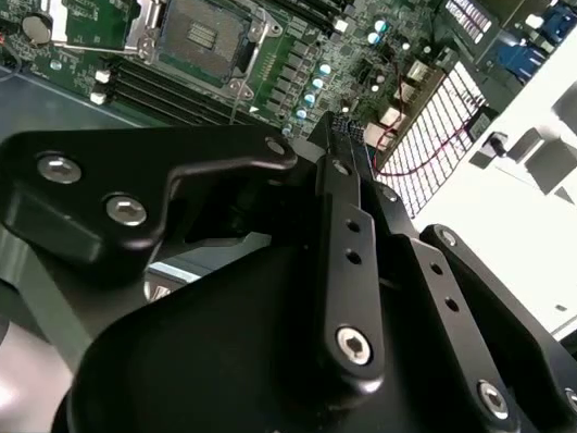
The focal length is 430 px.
Along the viewing direction, how far away is the socket near (204, 32) in centimetres? Use a full sentence.
=> The camera sees the socket near (204, 32) at a depth of 31.9 cm.
distance from camera to the spot at (174, 348) in centimetres? Use a full sentence.
=> Relative to the camera, the spot at (174, 348) sits at a depth of 6.3 cm.
How much distance lies between the spot at (184, 60) and the socket near (204, 32), point to point in centimetres? Use a full sentence.
=> distance from the spot at (184, 60) to the socket near (204, 32) is roughly 2.8 cm
Range to the spot at (113, 189) in centimetres? Use a full sentence.
=> Looking through the camera, the spot at (113, 189) is about 7.7 cm away.
For my depth test, please say which of the spot at (172, 318) and the spot at (225, 40) is the farther object. Use a full sentence.
=> Given the spot at (172, 318) and the spot at (225, 40), the farther one from the lens is the spot at (225, 40).
From where this photo was taken, how far away is the spot at (184, 60) in centimetres? Use a full sentence.
=> The distance from the camera to the spot at (184, 60) is 33.3 cm.
The spot at (387, 305) or the spot at (116, 257): which one is farther away from the camera? Use a full sentence.
=> In terms of distance to the camera, between the spot at (387, 305) and the spot at (116, 257) the larger belongs to the spot at (387, 305).
what's the real distance the spot at (174, 348) to the spot at (113, 189)
Answer in centimetres. Use a full sentence.
=> The actual distance between the spot at (174, 348) and the spot at (113, 189) is close to 3.1 cm.
